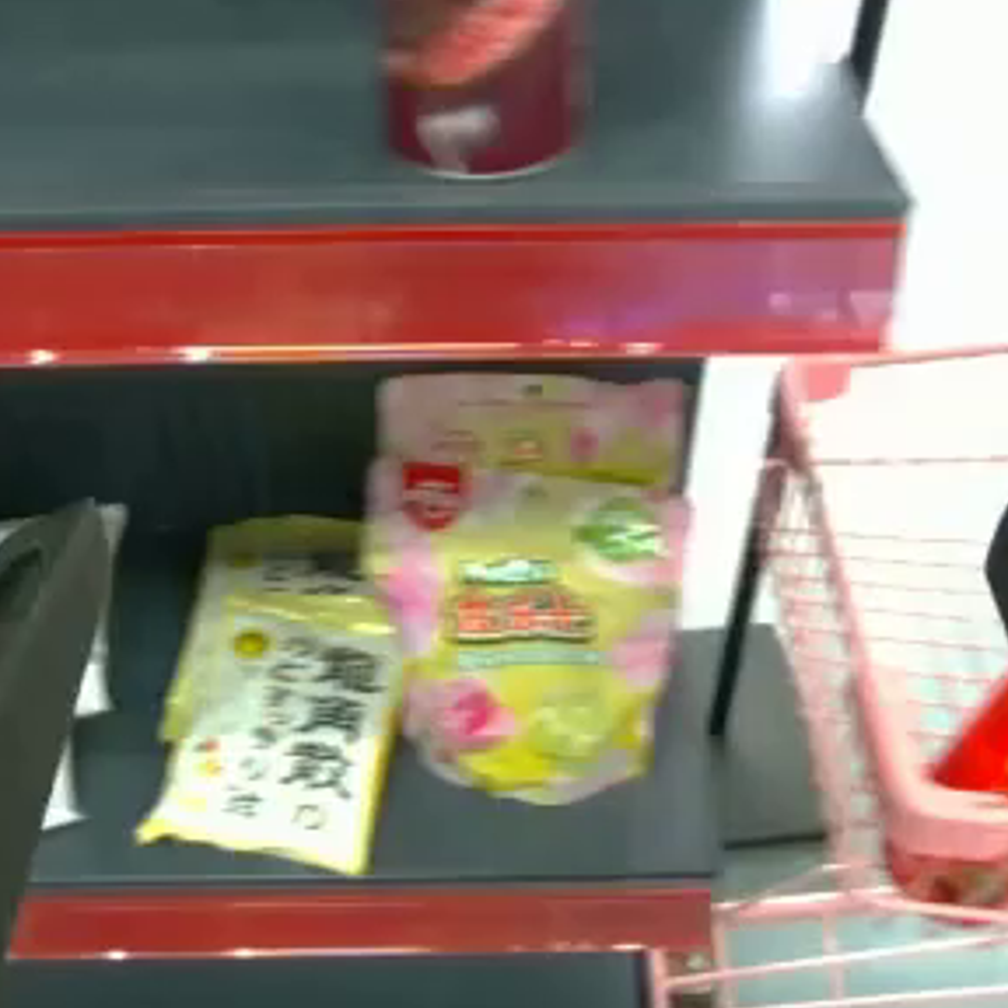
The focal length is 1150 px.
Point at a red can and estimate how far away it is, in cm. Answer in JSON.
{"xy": [484, 8], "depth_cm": 32.0}
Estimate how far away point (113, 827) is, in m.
0.670
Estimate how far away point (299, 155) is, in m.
0.367
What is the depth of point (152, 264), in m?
0.346
